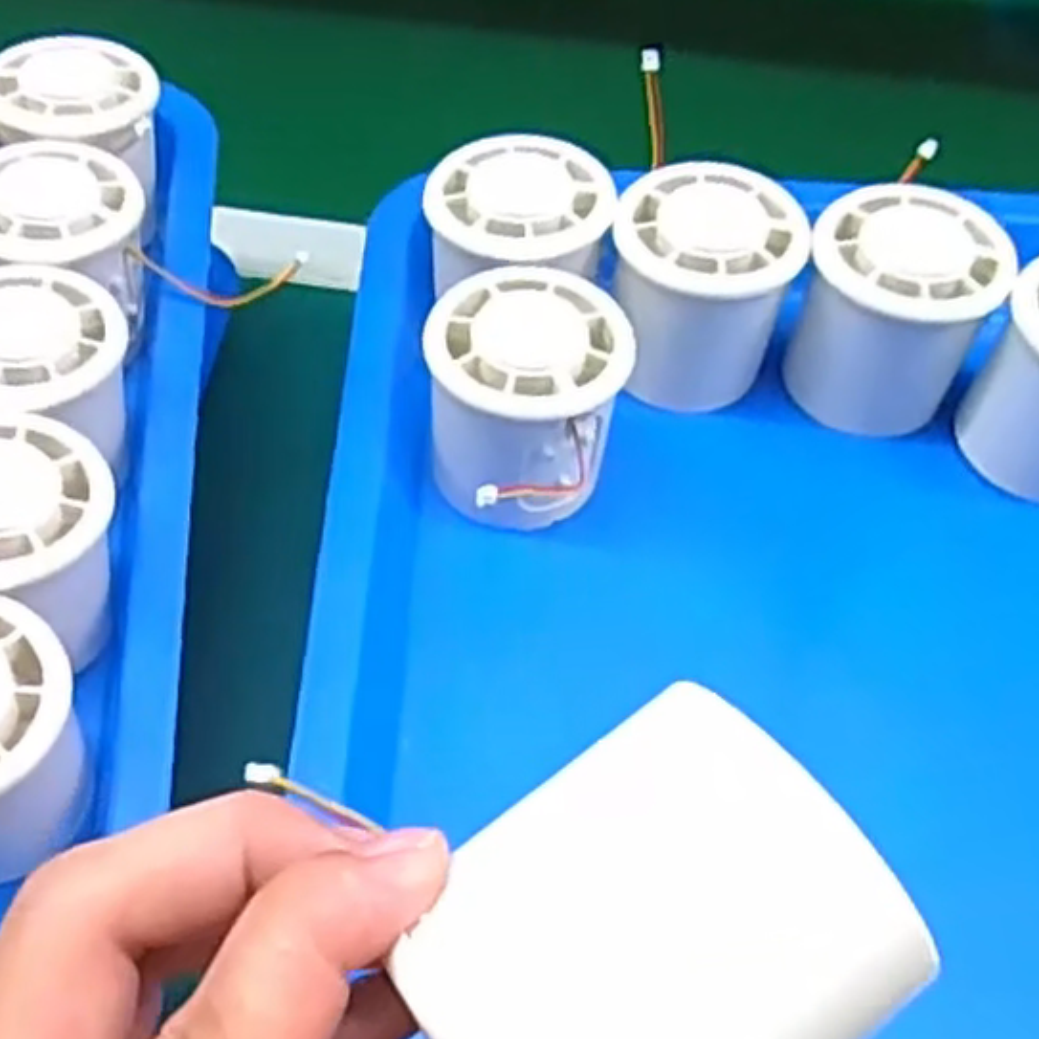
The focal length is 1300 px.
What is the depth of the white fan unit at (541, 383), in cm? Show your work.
Opposite edges: (526, 266), (526, 531)
Physical size ≈ 7.7 cm
Apparent size = 531 - 266 = 265 px
Depth = focal length × physical size / apparent size = 1300 × 7.7 / 265 = 37.8 cm
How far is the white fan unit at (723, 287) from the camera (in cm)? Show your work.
Opposite edges: (710, 161), (710, 412)
Physical size ≈ 7.8 cm
Apparent size = 412 - 161 = 251 px
Depth = focal length × physical size / apparent size = 1300 × 7.8 / 251 = 40.4 cm
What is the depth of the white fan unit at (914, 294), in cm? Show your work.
Opposite edges: (930, 186), (873, 437)
Physical size ≈ 7.9 cm
Apparent size = √((930 - 873)² + (437 - 186)²) = 257 px
Depth = focal length × physical size / apparent size = 1300 × 7.9 / 257 = 40.0 cm
